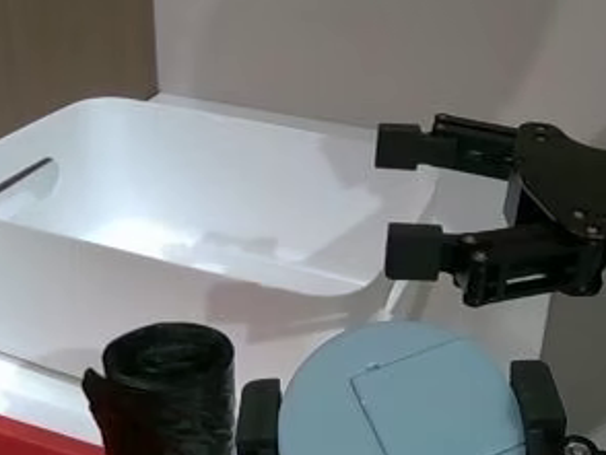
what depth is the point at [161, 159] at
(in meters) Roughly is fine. 0.66 meters
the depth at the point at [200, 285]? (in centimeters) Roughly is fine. 44 centimeters
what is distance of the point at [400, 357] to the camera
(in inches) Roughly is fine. 7 inches
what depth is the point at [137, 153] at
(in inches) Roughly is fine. 26 inches
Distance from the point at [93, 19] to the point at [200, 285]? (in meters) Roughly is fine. 0.48 meters
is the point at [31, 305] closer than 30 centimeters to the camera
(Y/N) N
